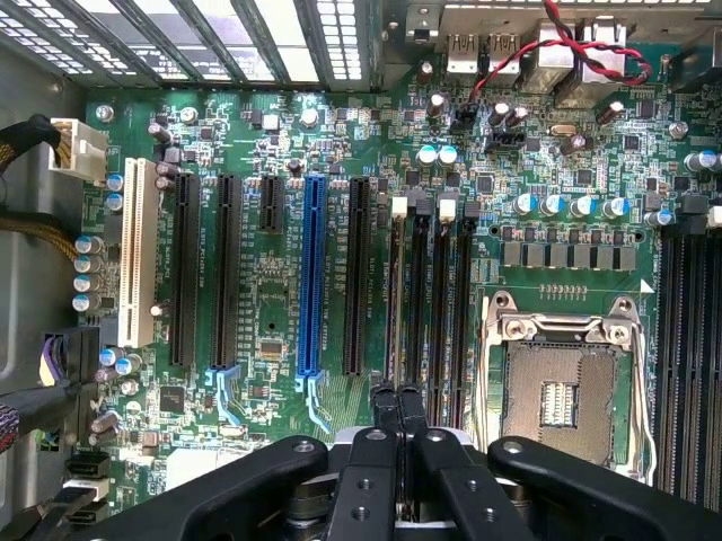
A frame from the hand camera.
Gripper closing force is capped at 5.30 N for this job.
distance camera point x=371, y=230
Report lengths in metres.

Close to 0.207 m.

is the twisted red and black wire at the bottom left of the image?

No, the twisted red and black wire is at the top, right of centre.

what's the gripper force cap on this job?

The closing force is capped at 5.30 N.

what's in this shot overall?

A black gripper is over a green circuit board with expansion slots, memory slots and a CPU socket, inside a metal case.

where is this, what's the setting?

Inside an open computer case

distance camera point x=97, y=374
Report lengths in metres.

It's roughly 0.202 m from the lens.

